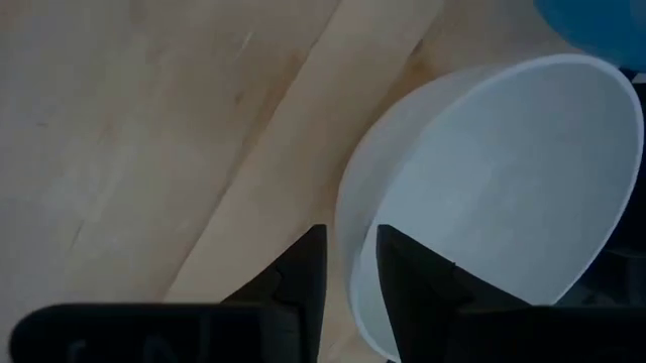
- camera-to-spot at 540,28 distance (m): 0.202
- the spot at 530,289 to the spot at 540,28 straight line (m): 0.159
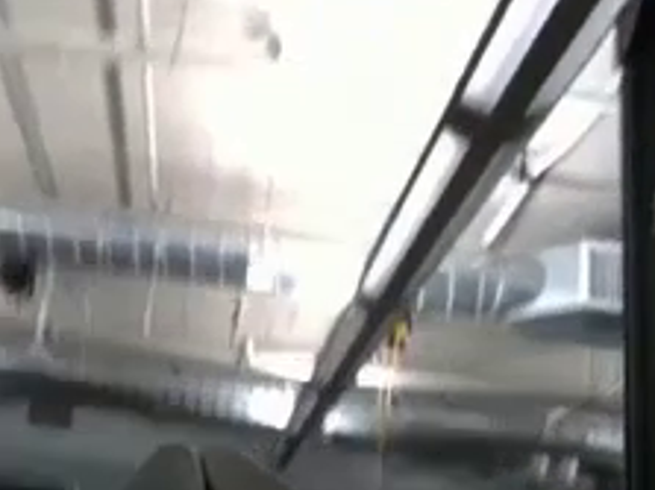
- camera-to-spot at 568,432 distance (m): 5.487
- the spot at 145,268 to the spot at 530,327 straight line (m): 1.863
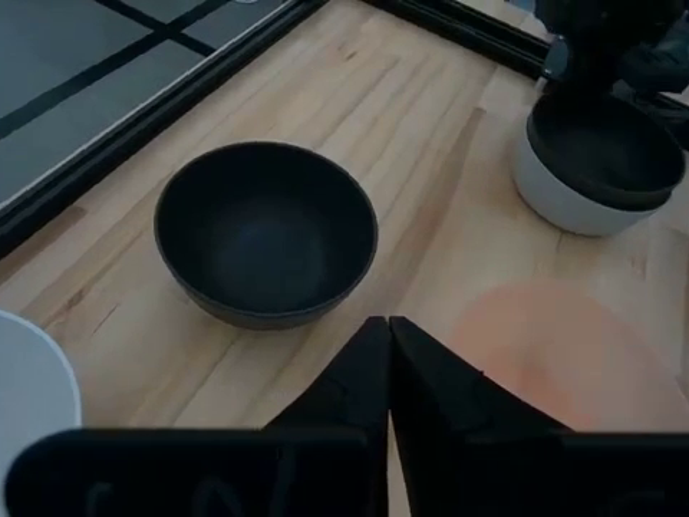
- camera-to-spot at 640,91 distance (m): 0.395
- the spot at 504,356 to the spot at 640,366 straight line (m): 0.097
